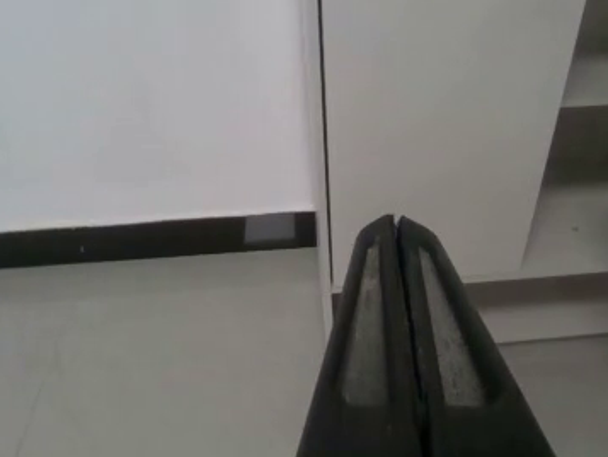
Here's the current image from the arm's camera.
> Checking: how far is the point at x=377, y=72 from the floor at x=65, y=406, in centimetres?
56.3 cm.
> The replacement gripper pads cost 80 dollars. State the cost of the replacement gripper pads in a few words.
80 dollars
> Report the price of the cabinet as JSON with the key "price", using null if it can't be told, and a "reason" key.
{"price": null, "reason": "The photo doesn't show what the cabinet cost."}
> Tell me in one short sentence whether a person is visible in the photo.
No, there is no person visible in the photo.
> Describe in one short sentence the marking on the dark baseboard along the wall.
The dark baseboard has a lighter grey rectangular patch on it.
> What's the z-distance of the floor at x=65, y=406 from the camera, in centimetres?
71.8 cm.
